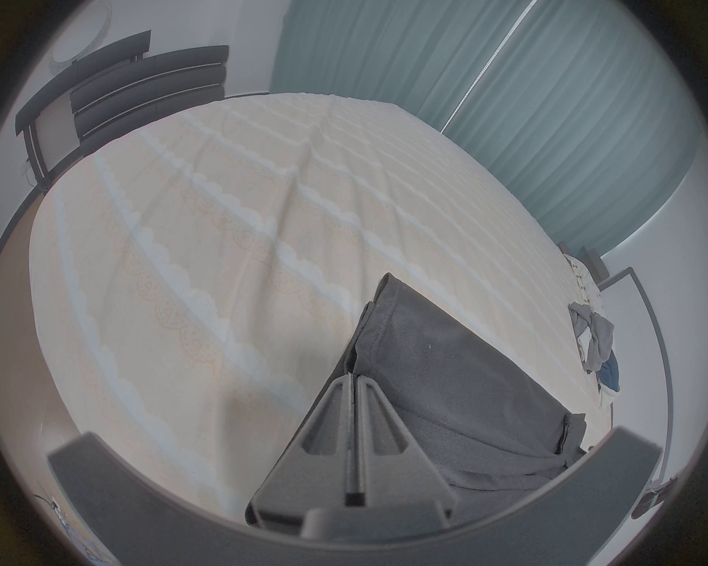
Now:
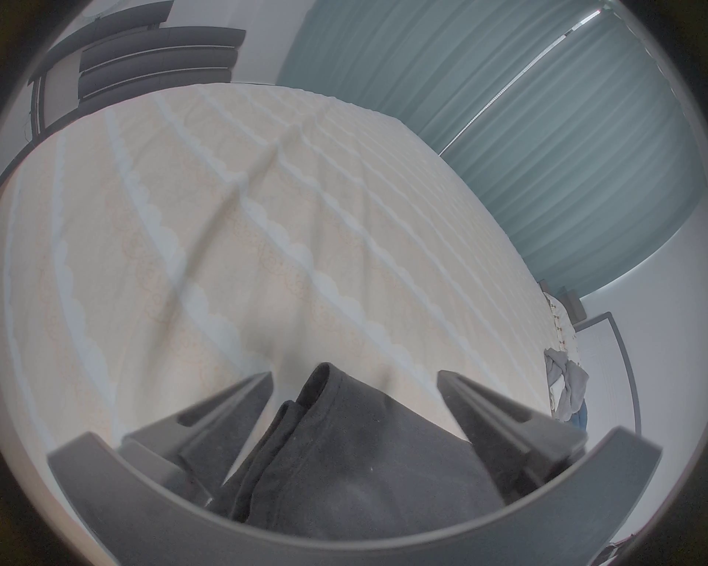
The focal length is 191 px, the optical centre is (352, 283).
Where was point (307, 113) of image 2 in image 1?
[318, 113]
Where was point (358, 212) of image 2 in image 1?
[383, 187]
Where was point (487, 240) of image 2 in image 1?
[498, 205]
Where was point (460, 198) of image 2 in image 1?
[467, 169]
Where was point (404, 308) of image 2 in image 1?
[433, 255]
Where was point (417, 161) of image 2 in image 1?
[422, 141]
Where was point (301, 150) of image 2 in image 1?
[326, 145]
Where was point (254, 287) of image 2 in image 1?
[325, 241]
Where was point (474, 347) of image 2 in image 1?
[496, 289]
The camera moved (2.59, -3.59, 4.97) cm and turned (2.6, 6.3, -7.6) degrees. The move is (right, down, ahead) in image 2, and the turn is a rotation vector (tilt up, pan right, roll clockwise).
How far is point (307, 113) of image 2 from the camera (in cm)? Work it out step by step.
Same point in image 1: (318, 113)
Lens distortion: too large to triangulate
Depth ≈ 29.2 cm
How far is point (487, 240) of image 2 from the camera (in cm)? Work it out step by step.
Same point in image 1: (498, 205)
Lens distortion: too large to triangulate
Depth ≈ 49.6 cm
